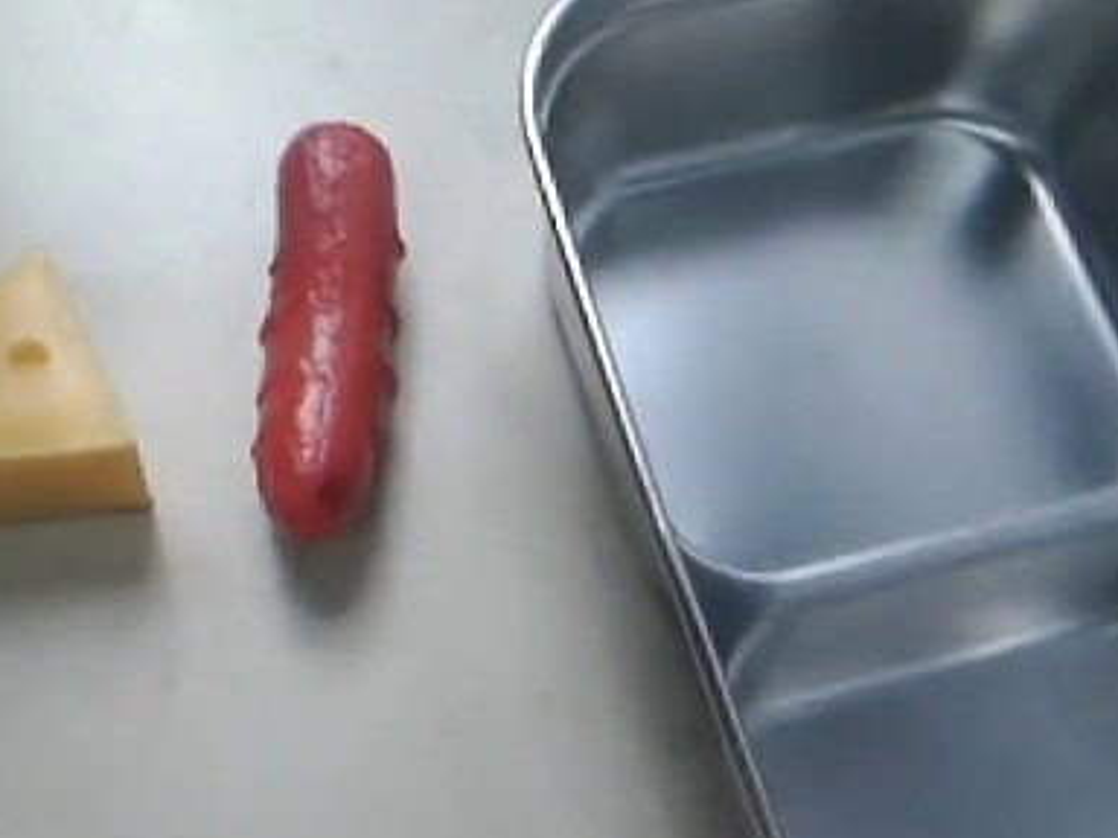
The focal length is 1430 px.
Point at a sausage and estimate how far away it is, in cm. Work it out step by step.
Position in the image: (327, 327)
Endpoints: (319, 543), (341, 119)
Apparent span = √((341 - 319)² + (543 - 119)²) = 425 px
Actual span ≈ 9.7 cm
Distance from the camera = focal length × actual span / apparent span = 1430 × 9.7 / 425 = 32.6 cm
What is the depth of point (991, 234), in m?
0.346
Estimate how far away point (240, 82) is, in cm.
35.6
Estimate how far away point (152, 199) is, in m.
0.343
